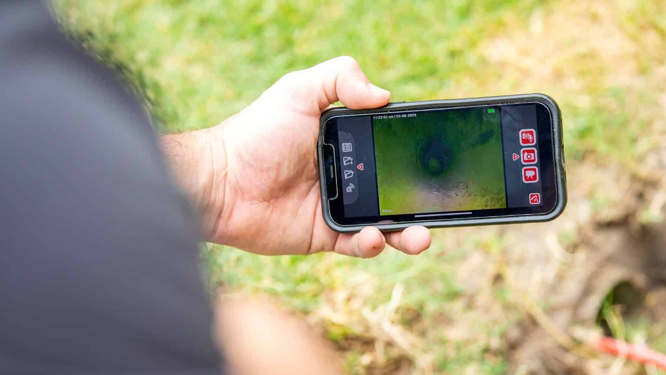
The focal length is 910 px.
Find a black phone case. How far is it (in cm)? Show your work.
Pixel: (455, 103)
Opposite edges: (320, 170), (563, 153)
Apparent size = √((563 - 320)² + (170 - 153)²) = 244 px
Real size ≈ 15.1 cm
Depth = focal length · real size / apparent size = 910 · 15.1 / 244 = 56.3 cm
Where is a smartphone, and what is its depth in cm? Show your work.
Pixel: (442, 163)
Opposite edges: (320, 170), (562, 155)
Apparent size = √((562 - 320)² + (170 - 155)²) = 242 px
Real size ≈ 15.4 cm
Depth = focal length · real size / apparent size = 910 · 15.4 / 242 = 57.9 cm
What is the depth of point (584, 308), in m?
0.674
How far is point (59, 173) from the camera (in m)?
0.343
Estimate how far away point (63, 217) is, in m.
0.343
